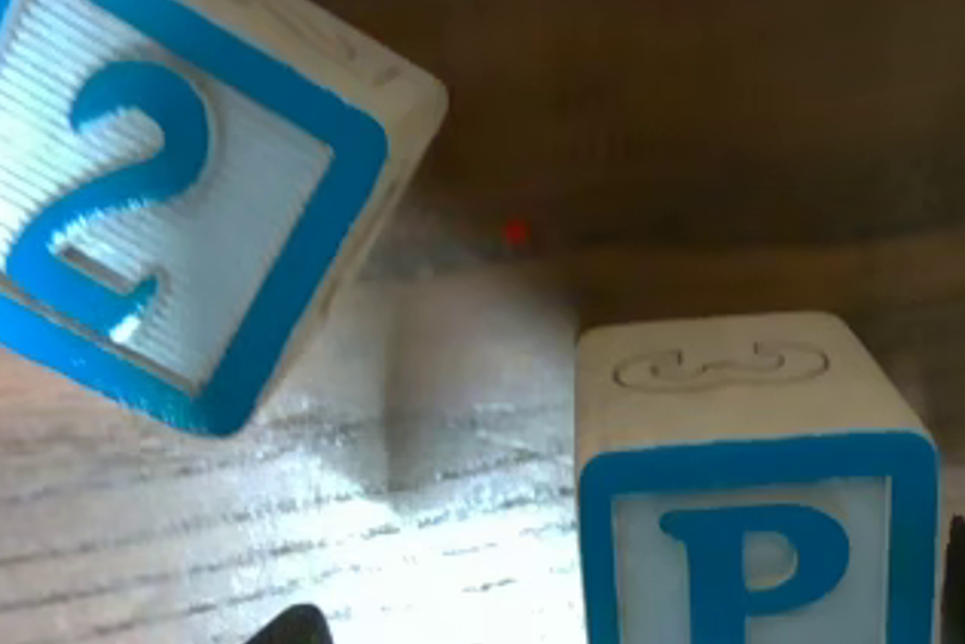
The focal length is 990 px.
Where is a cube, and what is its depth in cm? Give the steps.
Position in the image: (755, 450)
Edges: (582, 539), (938, 517)
Size in pixels = √((938 - 582)² + (539 - 517)²) = 357 px
True size ≈ 2.9 cm
Depth = focal length × true size / size in pixels = 990 × 2.9 / 357 = 8.0 cm
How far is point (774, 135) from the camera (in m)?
0.101
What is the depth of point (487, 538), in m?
0.115
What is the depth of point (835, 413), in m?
0.082
